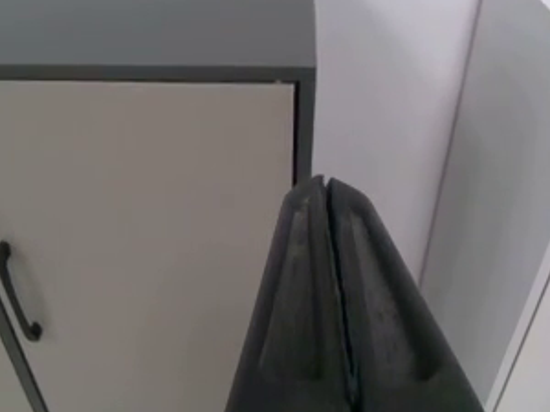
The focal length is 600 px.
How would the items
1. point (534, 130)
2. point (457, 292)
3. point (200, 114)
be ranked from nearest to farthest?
point (200, 114), point (534, 130), point (457, 292)

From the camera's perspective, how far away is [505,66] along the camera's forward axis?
507 mm

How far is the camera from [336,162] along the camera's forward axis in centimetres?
69.9

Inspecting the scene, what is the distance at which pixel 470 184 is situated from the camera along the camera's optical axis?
1.957 ft

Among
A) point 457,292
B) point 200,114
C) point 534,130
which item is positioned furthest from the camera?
point 457,292

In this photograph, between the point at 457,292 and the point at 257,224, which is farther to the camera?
the point at 457,292

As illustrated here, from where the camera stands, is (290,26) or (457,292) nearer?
(290,26)

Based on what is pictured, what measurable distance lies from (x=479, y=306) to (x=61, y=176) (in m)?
0.380

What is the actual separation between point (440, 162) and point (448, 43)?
13.9 cm

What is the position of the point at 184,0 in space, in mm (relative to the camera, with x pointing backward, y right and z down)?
(-433, -65, -144)

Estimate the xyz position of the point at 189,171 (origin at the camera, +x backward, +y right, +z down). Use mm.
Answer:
(-386, -55, -22)

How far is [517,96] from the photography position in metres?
0.478

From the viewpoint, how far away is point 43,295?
46.6 centimetres

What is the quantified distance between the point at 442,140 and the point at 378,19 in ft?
0.513

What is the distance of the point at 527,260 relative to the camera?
17.87 inches

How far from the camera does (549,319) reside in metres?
0.462

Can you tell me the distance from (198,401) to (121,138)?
27.6 cm

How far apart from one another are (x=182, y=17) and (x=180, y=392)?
1.038 feet

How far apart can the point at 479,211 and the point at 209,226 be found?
28.2cm

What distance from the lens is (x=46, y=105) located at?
14.33 inches

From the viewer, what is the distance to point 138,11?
0.416m

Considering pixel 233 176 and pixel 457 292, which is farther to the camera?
pixel 457 292

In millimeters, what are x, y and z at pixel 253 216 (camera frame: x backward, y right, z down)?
(-404, -15, 7)
